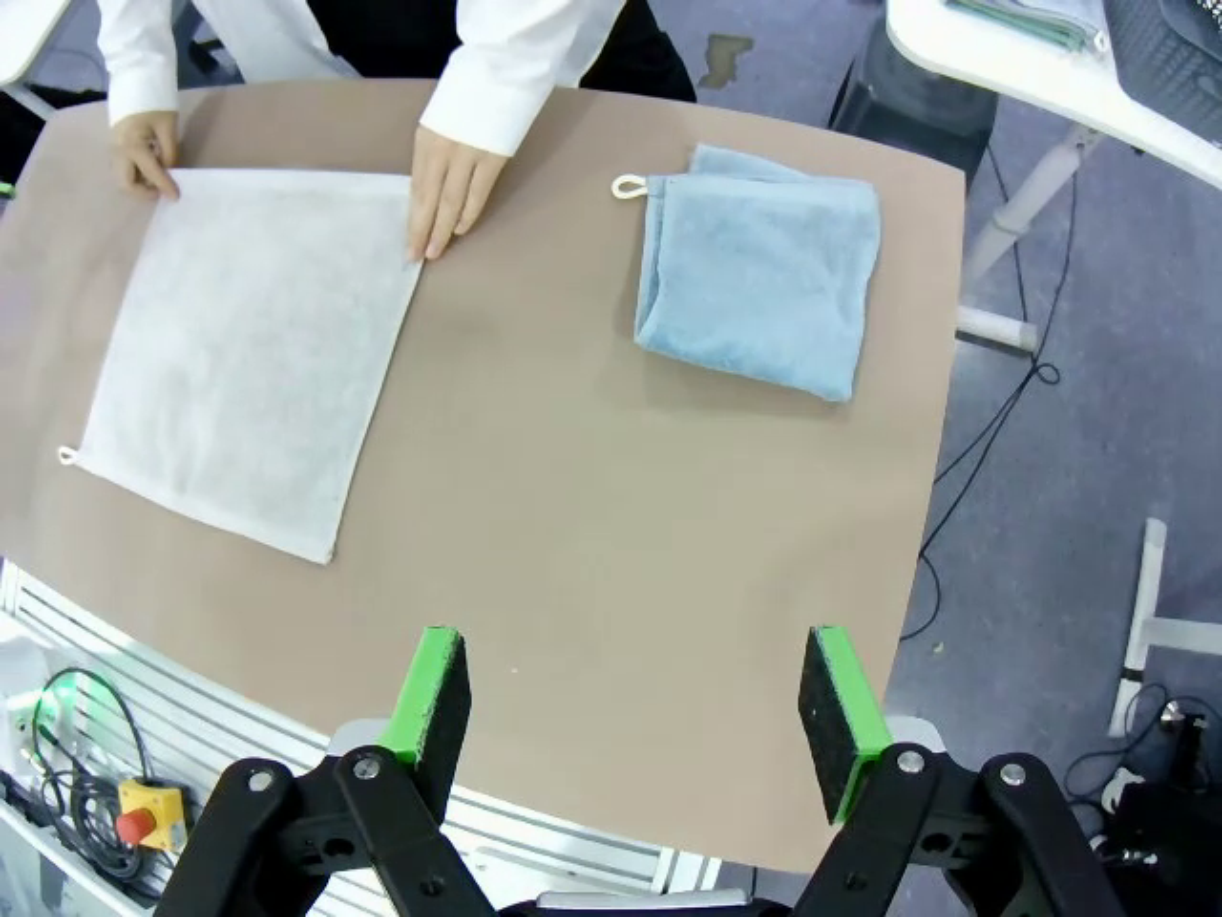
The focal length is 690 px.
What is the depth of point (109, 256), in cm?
60.7
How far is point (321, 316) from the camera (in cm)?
55.8
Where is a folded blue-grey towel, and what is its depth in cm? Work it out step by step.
Pixel: (758, 270)
Endpoints: (642, 247), (867, 292)
Apparent size = √((867 − 642)² + (292 − 247)²) = 229 px
True size ≈ 17.6 cm
Distance from the camera = focal length × true size / apparent size = 690 × 17.6 / 229 = 53.0 cm
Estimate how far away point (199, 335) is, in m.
0.574
